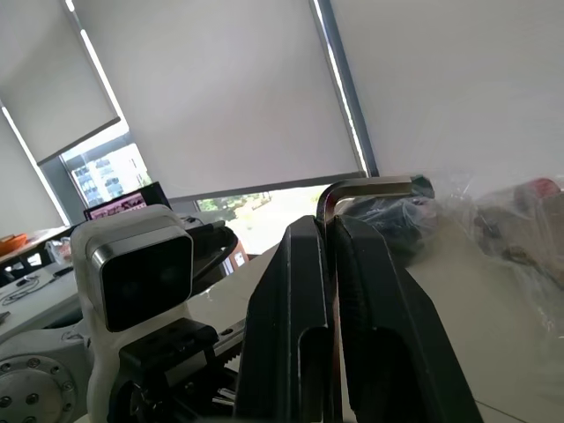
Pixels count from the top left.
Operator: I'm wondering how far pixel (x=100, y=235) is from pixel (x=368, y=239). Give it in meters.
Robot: approx. 0.109 meters
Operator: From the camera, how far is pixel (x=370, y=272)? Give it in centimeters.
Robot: approx. 6.8 centimeters
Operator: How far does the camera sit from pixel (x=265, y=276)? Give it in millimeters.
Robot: approx. 75 millimeters
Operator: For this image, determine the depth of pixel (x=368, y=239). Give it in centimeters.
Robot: approx. 7.8 centimeters
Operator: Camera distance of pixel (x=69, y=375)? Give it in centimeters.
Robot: approx. 19.5 centimeters
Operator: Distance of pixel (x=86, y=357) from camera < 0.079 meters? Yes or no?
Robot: no
